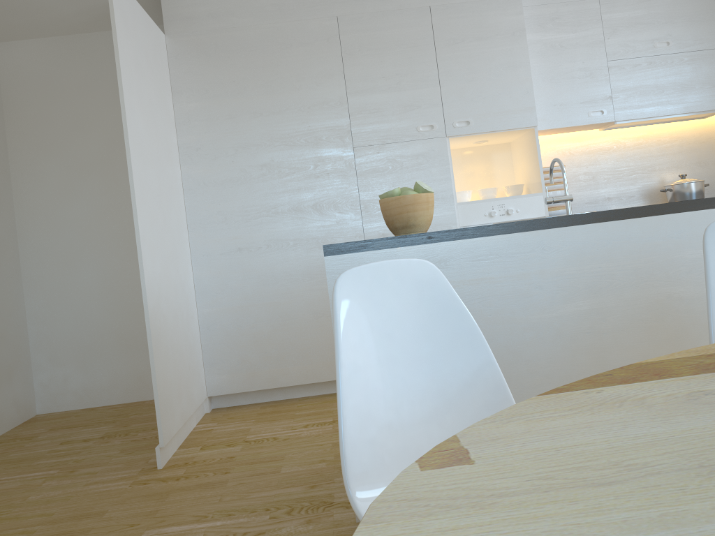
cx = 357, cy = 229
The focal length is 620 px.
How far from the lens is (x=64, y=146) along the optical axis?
4482 millimetres

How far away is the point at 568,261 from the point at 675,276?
0.38m

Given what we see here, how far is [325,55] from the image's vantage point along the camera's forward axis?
395 centimetres

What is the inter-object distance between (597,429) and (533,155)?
11.9 feet

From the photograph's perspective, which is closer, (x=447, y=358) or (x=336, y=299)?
(x=336, y=299)

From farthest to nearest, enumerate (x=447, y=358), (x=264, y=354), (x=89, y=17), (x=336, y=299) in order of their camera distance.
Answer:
(x=89, y=17) > (x=264, y=354) > (x=447, y=358) > (x=336, y=299)

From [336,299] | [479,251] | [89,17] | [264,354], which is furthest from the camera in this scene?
[89,17]

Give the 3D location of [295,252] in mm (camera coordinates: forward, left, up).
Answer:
(3912, 391, -152)

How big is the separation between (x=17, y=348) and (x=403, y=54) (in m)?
3.30

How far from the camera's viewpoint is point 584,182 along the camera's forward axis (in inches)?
180

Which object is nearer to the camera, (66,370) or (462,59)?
(462,59)

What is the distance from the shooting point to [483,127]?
3971mm

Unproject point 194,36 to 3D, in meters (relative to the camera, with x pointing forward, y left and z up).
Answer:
(3.93, 1.04, 1.22)

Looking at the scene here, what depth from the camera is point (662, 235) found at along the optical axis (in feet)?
7.09

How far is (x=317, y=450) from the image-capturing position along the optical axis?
2896 mm

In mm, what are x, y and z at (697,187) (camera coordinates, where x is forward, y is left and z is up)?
(4313, -2371, 291)

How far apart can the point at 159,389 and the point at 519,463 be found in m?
2.68

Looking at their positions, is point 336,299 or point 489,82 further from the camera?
point 489,82

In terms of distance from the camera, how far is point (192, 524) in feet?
7.37

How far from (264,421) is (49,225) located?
2238 mm

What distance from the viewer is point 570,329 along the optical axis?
7.02 feet

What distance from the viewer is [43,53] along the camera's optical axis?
4.49 m

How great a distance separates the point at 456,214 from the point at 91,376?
2.84 m
